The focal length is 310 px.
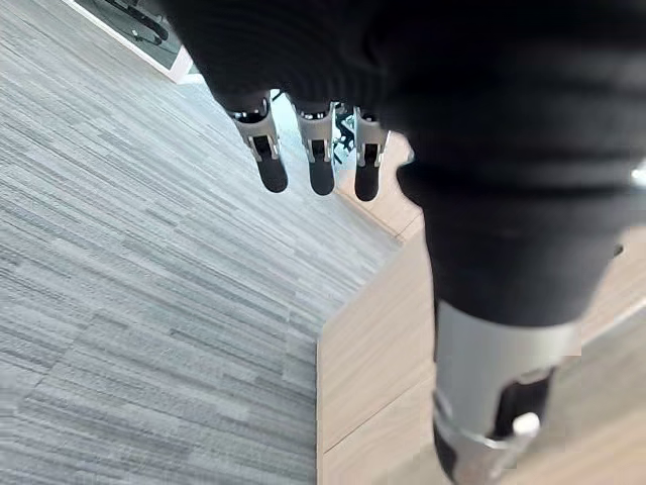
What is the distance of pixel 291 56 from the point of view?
0.07 metres

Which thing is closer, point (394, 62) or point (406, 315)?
point (394, 62)

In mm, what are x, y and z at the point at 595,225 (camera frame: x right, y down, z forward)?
(42, -6, 51)

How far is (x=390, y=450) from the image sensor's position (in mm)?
504

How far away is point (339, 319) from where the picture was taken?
0.79 meters

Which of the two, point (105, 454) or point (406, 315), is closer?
point (105, 454)

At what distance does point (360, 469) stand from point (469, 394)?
55.0 centimetres

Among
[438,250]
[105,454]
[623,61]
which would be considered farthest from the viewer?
[105,454]

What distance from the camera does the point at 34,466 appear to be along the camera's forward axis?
1.300ft

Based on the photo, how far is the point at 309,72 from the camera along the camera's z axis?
72mm

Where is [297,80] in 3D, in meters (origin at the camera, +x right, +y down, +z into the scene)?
(-0.008, -0.043, 0.076)

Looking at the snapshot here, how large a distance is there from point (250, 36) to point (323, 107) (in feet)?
0.26

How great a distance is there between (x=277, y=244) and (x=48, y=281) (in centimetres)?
60.3

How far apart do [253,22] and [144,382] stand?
626 mm

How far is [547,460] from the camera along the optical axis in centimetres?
33.0

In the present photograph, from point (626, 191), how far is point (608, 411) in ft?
1.26

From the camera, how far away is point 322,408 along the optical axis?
0.68m

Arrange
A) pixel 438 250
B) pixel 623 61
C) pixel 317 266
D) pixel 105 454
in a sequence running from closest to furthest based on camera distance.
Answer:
pixel 623 61 → pixel 438 250 → pixel 105 454 → pixel 317 266

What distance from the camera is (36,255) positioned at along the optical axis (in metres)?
0.56

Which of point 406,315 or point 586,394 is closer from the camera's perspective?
point 586,394

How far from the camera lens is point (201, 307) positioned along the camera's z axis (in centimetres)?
72.5

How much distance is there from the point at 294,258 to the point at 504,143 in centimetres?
103.4

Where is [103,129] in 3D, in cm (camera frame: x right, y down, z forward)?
(-62.2, -36.2, 87.1)
